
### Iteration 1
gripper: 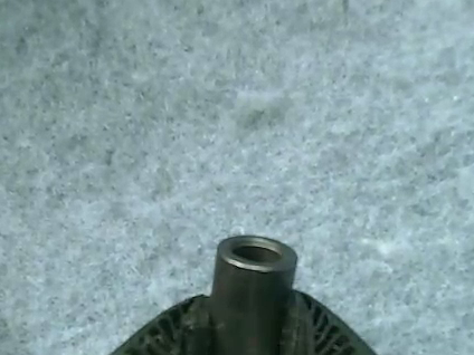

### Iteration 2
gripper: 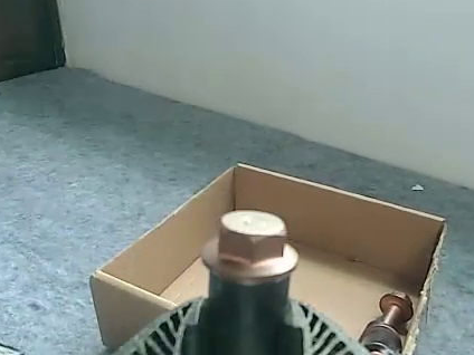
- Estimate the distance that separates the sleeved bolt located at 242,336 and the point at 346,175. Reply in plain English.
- Going straight from the sleeved bolt located at 242,336 to the point at 346,175 covers 37.5 centimeters.
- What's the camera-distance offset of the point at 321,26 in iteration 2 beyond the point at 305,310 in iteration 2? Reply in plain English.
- The camera's distance to the point at 321,26 in iteration 2 is greater than its distance to the point at 305,310 in iteration 2 by 37.2 centimeters.
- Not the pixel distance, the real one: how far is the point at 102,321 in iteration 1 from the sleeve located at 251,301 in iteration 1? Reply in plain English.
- The direct distance between the point at 102,321 in iteration 1 and the sleeve located at 251,301 in iteration 1 works out to 8.0 centimeters.
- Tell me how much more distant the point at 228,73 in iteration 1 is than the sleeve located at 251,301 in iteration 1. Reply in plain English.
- The distance from the camera to the point at 228,73 in iteration 1 exceeds that to the sleeve located at 251,301 in iteration 1 by 6.0 centimeters.
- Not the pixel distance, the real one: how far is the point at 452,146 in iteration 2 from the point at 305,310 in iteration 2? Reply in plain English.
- Between the point at 452,146 in iteration 2 and the point at 305,310 in iteration 2, the distance is 38.3 centimeters.
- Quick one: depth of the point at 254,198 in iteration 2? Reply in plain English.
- Along the camera's viewing axis, the point at 254,198 in iteration 2 is 36.4 centimeters out.
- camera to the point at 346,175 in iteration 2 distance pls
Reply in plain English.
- The camera is separated from the point at 346,175 in iteration 2 by 46.5 centimeters.
